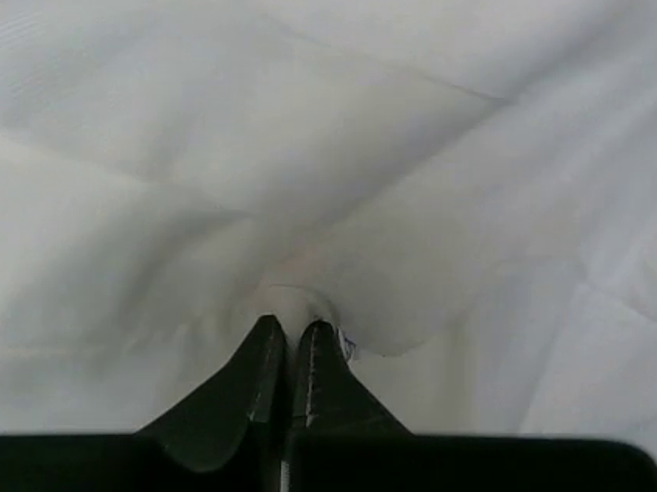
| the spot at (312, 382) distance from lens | 4.0 inches |
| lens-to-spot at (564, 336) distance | 7.8 inches |
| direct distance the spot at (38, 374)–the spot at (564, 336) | 6.3 inches |
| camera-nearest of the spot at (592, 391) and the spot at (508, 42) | The spot at (508, 42) |
